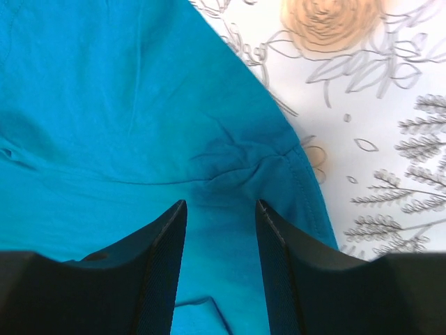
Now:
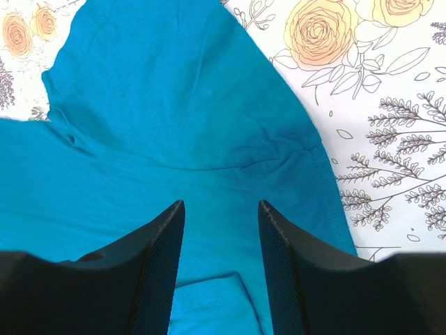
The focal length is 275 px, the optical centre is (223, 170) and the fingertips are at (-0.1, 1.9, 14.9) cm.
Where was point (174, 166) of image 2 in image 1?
[127, 180]
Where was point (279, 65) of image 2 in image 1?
[275, 53]
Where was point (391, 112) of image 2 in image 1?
[432, 115]
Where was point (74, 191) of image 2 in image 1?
[22, 210]
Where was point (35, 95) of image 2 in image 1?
out of view
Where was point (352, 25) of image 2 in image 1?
out of view
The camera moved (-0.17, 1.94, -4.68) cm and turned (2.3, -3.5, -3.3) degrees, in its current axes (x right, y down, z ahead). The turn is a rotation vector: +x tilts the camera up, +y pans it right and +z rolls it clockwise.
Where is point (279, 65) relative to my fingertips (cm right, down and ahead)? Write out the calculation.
Same point in image 1: (275, 53)
Lens distortion: small
With the camera's turn undone = (275, 53) rotated by (-2.3, 3.5, 3.3) degrees = (298, 68)
Parallax in x = 298 - 279 = 19 px
Pixels from centre = 298 - 223 = 75 px
Depth = (focal length × move right - pixels from centre × move ahead) / parallax = (275 × (-0.17) - 75 × (-4.68)) / 19 = (-46.75 - (-351)) / 19 = 304.25 / 19 = 16.0 cm
Right of the camera = (x - centre x) × depth / focal length = (279 - 223) × 16.0 / 275 = 3.3 cm
Down from the camera = (y - centre y) × depth / focal length = (65 - 170) × 16.0 / 275 = -6.1 cm
From the fingertips = (right, down, depth) - fingertips = (3.3, -6.1, 16.0) - (-0.1, 1.9, 14.9) = (3.4, -8.0, 1.1) cm
Between the fingers? no
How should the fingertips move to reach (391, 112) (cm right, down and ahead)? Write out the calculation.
Same point in image 1: (432, 115)
Lens distortion: small
With the camera's turn undone = (432, 115) rotated by (-2.3, 3.5, 3.3) degrees = (461, 137)
Parallax in x = 461 - 391 = 70 px
Pixels from centre = 461 - 223 = 238 px
Depth = (focal length × move right - pixels from centre × move ahead) / parallax = (275 × (-0.17) - 238 × (-4.68)) / 70 = (-46.75 - (-1113.84)) / 70 = 1067.09 / 70 = 15.2 cm
Right of the camera ≈ 9.5 cm
Down from the camera ≈ -3.2 cm
From the fingertips = (right, down, depth) - fingertips = (9.5, -3.2, 15.2) - (-0.1, 1.9, 14.9) = (9.6, -5.1, 0.3) cm
Between the fingers? no
